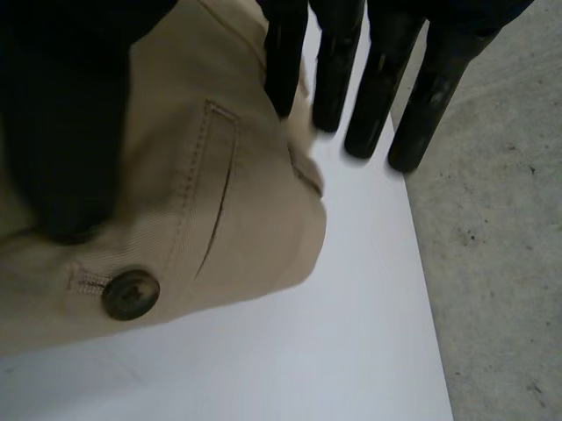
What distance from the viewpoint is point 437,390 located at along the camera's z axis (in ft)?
1.515

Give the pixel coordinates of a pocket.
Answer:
(214, 210)

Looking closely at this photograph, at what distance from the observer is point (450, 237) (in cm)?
51.4

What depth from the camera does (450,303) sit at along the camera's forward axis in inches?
19.91

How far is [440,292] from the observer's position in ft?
1.691

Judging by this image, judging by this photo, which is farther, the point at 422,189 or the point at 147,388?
the point at 422,189

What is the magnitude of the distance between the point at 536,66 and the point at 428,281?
33.6 cm

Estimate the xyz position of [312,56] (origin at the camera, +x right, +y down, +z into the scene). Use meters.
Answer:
(0.037, -0.163, 0.372)

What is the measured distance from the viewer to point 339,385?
273 mm

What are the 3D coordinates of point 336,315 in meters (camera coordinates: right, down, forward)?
(0.050, 0.091, 0.293)

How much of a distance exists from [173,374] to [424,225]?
470mm

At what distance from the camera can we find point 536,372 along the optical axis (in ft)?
1.433

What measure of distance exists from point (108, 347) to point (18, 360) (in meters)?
0.032

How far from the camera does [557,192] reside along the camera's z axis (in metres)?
0.441

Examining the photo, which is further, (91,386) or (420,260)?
(420,260)

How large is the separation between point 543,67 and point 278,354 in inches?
20.30

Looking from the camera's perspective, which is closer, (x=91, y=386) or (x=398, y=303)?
(x=91, y=386)

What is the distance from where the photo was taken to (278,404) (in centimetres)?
21.4
